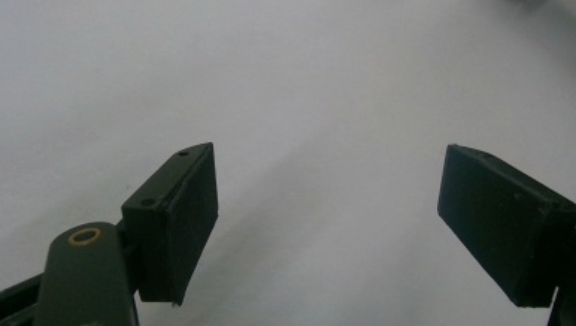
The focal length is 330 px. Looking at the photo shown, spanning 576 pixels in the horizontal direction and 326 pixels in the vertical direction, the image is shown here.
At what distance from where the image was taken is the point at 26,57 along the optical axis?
0.522ft

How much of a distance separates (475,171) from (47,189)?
0.517 ft

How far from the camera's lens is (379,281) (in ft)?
0.492

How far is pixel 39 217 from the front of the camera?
0.129 m

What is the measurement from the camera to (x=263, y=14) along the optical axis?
0.702ft

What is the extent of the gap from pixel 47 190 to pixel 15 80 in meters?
0.060

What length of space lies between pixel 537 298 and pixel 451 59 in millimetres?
213

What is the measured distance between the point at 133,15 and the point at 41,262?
0.454 ft

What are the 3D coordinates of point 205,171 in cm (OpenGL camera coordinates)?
(-2.3, -0.2, -9.1)

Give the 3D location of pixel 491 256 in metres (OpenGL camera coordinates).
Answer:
(0.052, -0.024, -0.082)

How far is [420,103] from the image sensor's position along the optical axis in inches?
8.31

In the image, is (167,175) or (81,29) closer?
(167,175)

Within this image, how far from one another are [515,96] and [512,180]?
0.695 ft

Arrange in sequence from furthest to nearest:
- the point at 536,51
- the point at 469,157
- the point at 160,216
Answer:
the point at 536,51 > the point at 469,157 > the point at 160,216

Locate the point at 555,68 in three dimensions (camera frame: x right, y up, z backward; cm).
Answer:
(23.2, 8.2, -27.2)

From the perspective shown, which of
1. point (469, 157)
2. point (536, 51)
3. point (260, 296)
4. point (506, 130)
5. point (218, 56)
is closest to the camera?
point (469, 157)

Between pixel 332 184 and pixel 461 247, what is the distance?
0.253ft

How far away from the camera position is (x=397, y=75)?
218 millimetres

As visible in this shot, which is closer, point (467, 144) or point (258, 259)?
point (258, 259)

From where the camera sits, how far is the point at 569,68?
277mm

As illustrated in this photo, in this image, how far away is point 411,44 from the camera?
0.239m

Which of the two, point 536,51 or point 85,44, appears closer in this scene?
point 85,44

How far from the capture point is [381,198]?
17.1 cm
